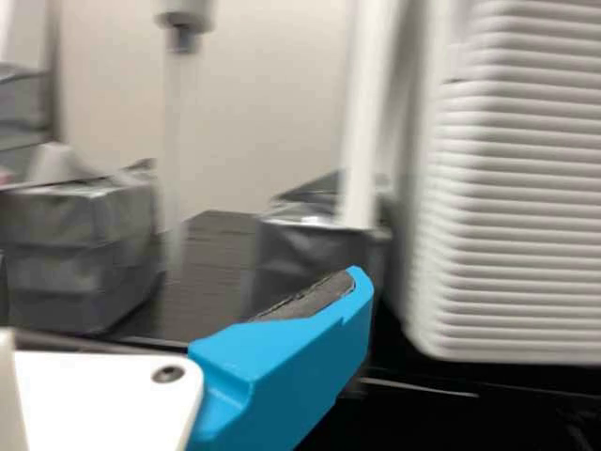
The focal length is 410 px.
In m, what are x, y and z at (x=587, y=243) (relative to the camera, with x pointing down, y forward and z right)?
(0.010, 0.232, 0.160)

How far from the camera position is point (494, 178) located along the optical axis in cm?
22.2

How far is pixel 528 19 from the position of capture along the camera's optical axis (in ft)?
0.673

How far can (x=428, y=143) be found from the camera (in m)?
0.264

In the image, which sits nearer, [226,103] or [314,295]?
[314,295]

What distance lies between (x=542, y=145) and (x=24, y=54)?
36.1cm

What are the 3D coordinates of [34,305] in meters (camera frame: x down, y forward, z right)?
(0.062, 0.324, -0.208)

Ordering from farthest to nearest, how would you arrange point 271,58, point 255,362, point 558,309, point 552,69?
point 271,58 > point 558,309 > point 552,69 > point 255,362

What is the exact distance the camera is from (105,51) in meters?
0.859

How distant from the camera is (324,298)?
0.097m

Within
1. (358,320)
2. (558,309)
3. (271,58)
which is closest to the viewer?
(358,320)

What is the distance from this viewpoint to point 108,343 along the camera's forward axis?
33.1 centimetres

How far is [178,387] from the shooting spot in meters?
0.062

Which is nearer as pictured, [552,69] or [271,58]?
[552,69]

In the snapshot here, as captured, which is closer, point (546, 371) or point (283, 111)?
point (546, 371)

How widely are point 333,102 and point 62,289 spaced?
637 mm

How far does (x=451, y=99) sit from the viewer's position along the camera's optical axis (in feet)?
0.775

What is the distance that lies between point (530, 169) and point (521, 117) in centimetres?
2.8

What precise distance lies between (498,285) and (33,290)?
13.05 inches

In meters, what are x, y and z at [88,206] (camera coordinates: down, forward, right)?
(-0.015, 0.305, -0.156)

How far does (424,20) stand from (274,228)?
0.169 m

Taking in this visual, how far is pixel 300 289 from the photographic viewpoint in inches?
10.61

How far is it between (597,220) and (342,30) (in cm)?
67.7
